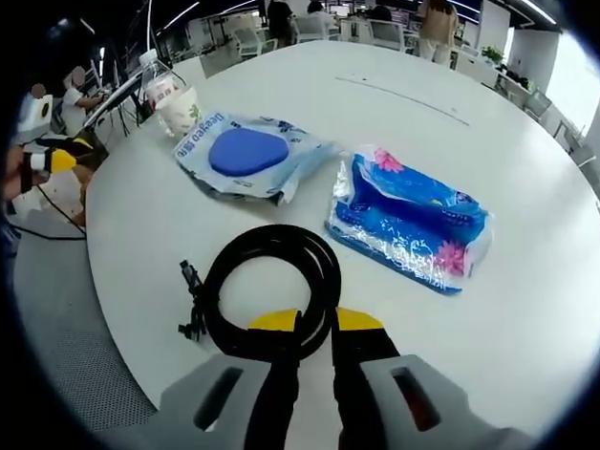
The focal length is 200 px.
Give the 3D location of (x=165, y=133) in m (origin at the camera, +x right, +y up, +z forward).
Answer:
(-0.275, 0.183, 0.314)

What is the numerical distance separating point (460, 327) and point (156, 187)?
369 mm

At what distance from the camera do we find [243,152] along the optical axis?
213 millimetres

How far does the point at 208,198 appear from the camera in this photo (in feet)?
0.65

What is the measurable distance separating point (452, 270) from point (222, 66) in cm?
476.9

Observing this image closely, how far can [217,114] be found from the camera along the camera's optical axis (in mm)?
250

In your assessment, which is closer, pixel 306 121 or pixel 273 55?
pixel 306 121

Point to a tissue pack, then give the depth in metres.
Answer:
(411,221), 0.146 metres

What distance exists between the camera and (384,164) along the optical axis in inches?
7.22

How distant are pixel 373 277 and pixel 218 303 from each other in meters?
0.12

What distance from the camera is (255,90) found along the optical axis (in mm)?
346

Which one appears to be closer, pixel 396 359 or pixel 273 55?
pixel 396 359

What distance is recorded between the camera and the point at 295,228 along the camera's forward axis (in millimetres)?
159

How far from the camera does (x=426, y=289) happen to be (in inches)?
5.04

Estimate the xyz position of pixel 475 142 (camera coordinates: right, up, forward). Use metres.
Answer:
(0.275, 0.129, 0.209)

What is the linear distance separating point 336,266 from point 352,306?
31 mm

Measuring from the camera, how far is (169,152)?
0.878 ft

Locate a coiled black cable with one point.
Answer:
(272, 283)

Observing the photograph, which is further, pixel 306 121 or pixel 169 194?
pixel 306 121
